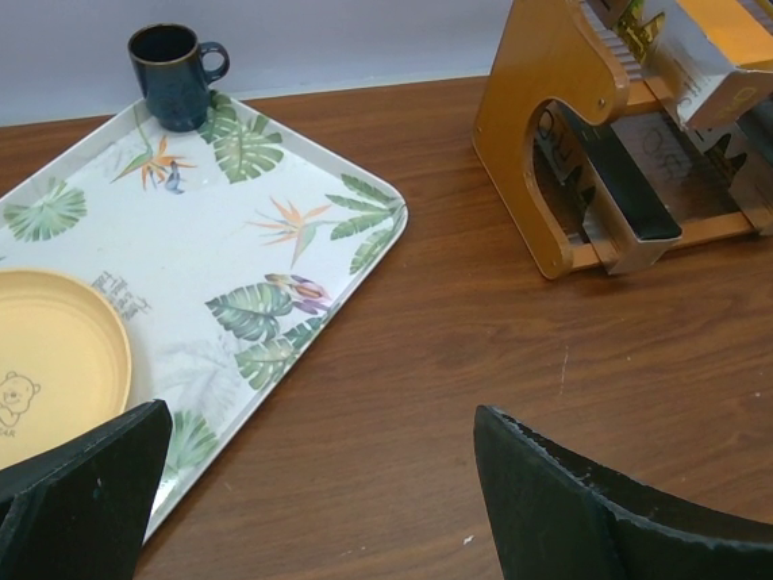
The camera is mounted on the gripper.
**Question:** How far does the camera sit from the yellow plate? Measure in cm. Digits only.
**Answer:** 40.2

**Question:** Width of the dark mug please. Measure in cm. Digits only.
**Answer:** 7.6

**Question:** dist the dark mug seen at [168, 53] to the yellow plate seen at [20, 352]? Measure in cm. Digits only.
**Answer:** 30.8

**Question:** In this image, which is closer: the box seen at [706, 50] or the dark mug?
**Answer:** box

